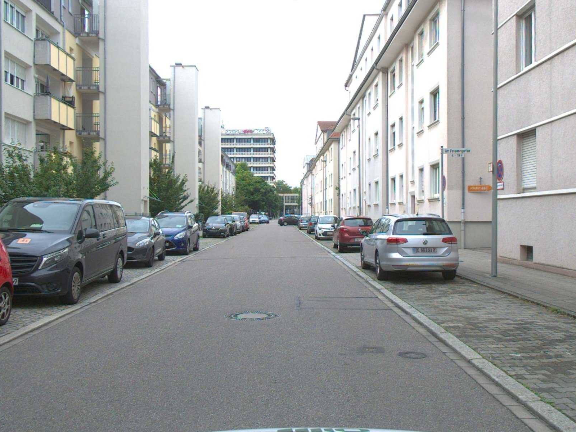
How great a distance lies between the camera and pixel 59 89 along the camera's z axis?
111ft

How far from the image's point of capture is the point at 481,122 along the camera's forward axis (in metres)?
22.9

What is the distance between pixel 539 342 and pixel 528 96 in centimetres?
948

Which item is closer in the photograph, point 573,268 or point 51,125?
point 573,268

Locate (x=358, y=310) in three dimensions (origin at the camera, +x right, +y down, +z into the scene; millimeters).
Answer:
(1112, 1418, 9151)

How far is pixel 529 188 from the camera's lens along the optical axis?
1512 cm

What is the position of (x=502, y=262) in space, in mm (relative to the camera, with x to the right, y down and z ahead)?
(5850, 1221, 15860)

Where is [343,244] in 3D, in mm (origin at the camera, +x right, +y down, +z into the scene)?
(2274, 1134, 23790)

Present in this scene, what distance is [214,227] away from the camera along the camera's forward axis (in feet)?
134

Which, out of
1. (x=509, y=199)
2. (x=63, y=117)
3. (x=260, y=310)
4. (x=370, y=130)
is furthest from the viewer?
(x=370, y=130)

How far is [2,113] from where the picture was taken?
26841 mm

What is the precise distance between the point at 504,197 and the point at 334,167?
54394 millimetres

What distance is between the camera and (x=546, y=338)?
22.7 ft

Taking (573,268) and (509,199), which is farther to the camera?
(509,199)

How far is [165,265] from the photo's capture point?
1791 centimetres

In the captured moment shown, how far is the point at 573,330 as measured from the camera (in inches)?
290

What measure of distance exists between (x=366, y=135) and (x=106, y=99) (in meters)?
18.0

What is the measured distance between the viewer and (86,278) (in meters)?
11.5

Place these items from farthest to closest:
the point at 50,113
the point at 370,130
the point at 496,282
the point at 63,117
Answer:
the point at 370,130 > the point at 63,117 > the point at 50,113 > the point at 496,282

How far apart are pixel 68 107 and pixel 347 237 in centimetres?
1895

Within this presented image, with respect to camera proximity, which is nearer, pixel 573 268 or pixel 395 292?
pixel 395 292

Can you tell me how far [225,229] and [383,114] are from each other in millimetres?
13401

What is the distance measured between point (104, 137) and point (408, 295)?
1171 inches
